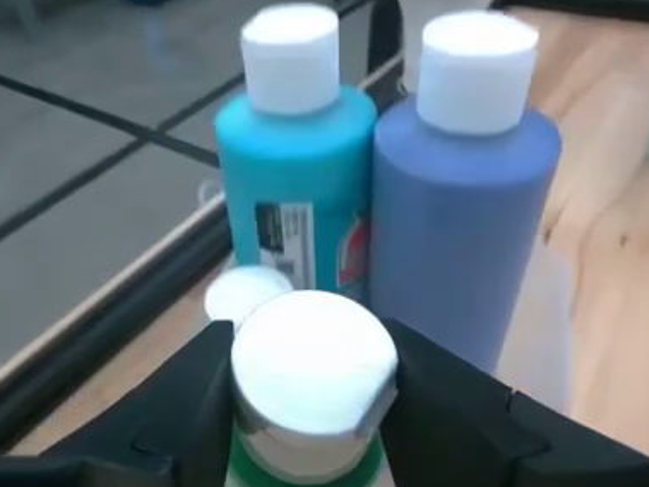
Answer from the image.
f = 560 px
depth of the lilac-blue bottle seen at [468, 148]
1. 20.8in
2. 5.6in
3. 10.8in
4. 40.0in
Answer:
2
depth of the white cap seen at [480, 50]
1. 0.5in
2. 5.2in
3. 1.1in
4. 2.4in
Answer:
2
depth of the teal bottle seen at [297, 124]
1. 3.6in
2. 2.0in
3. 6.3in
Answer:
3
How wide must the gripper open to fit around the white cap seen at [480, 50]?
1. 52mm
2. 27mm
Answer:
2
